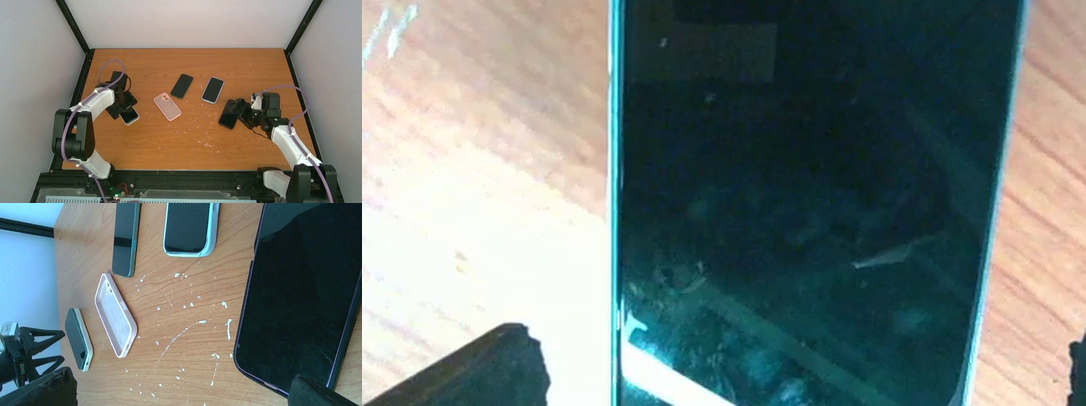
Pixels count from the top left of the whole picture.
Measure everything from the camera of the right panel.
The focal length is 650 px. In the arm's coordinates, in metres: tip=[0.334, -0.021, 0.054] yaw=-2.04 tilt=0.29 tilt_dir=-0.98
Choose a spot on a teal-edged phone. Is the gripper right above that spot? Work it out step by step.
Teal-edged phone: at (813, 108)
Spot straight below the gripper: (783, 275)
Offset right in the image ≈ 0.006 m
Offset up in the image ≈ 0.033 m
Image right, in the arm's axes = (cos(yaw), sin(yaw)) = (cos(-2.04), sin(-2.04)) = (-0.452, -0.892)
Image up, in the arm's axes = (-sin(yaw), cos(yaw)) = (0.892, -0.452)
Move = offset right × image right + offset up × image up = 0.006 × (-0.452, -0.892) + 0.033 × (0.892, -0.452) = (0.027, -0.020) m
Target = tip + move = (0.334, -0.021) + (0.027, -0.020) = (0.361, -0.041) m
Distance to move = √(0.027² + (-0.020)²) = 0.034 m
Lined up (within 0.02 m)? 0.034 ≥ 0.02, so no
